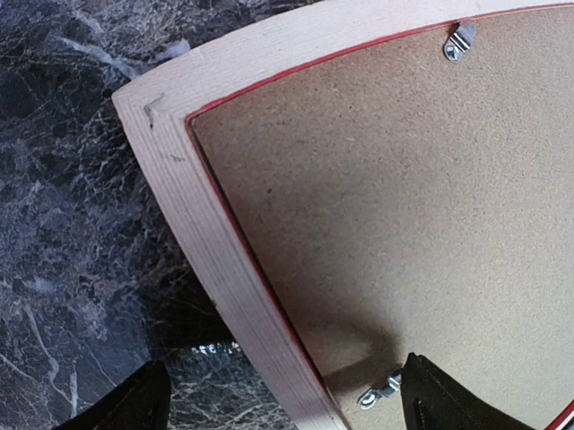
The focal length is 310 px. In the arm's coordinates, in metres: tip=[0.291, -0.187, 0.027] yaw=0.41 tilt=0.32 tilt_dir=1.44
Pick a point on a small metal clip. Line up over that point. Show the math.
Small metal clip: pixel (461, 40)
Going straight down, the gripper lands at: (280, 360)
Error right in the picture ≈ 0.074 m
Error up in the picture ≈ 0.120 m
Picture right, in the arm's axes = (cos(yaw), sin(yaw)) = (cos(0.41), sin(0.41)) = (0.917, 0.399)
Picture up, in the arm's axes = (-sin(yaw), cos(yaw)) = (-0.399, 0.917)
Move = error right × picture right + error up × picture up = 0.074 × (0.917, 0.399) + 0.120 × (-0.399, 0.917) = (0.020, 0.140) m
New position = tip + move = (0.291, -0.187) + (0.020, 0.140) = (0.311, -0.047) m
Length of the move = √(0.020² + 0.140²) = 0.141 m
Lined up before the move (within 0.02 m)? 0.141 ≥ 0.02, so no
